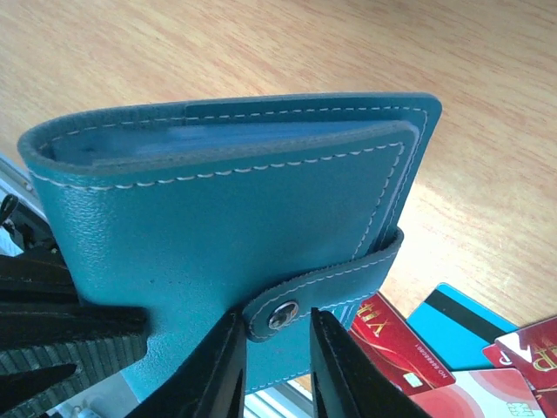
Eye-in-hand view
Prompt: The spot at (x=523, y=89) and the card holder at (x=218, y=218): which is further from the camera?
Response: The spot at (x=523, y=89)

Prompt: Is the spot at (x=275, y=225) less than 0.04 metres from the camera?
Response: Nope

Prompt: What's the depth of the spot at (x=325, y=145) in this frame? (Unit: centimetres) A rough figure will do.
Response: 7 centimetres

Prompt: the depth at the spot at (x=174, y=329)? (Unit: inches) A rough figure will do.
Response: 3 inches

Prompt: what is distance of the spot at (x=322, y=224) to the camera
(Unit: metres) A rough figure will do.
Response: 0.08 metres

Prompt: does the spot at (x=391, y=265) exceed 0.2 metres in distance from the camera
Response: Nope

